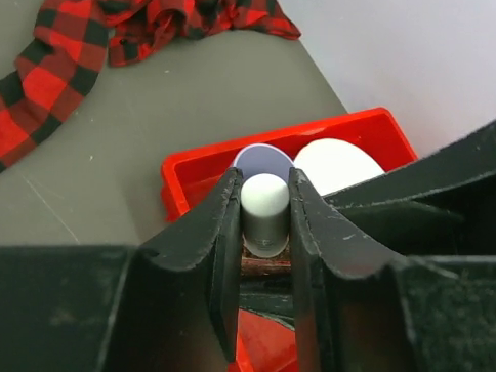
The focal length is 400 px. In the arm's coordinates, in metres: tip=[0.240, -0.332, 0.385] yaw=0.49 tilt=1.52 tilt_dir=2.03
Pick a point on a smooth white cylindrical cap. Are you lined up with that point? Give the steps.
Smooth white cylindrical cap: at (263, 193)
Where the gripper would land, going straight down: (98, 331)
Error right in the image ~ -0.011 m, after correcting for the viewing angle (in raw pixels, the point is right of the landing spot)
Error up in the image ~ -0.018 m, after correcting for the viewing angle (in raw pixels, the point is above the landing spot)
Image right, in the arm's axes = (cos(yaw), sin(yaw)) = (cos(0.49), sin(0.49)) = (0.882, 0.471)
Image up, in the arm's axes = (-sin(yaw), cos(yaw)) = (-0.471, 0.882)
Move = error right * image right + error up * image up = -0.011 * (0.882, 0.471) + (-0.018) * (-0.471, 0.882) = (-0.001, -0.021) m
New position = tip + move = (0.240, -0.332) + (-0.001, -0.021) = (0.239, -0.353) m
Length of the move = sqrt((-0.001)**2 + (-0.021)**2) = 0.021 m
Lined up (within 0.02 m)? 0.021 >= 0.02, so no
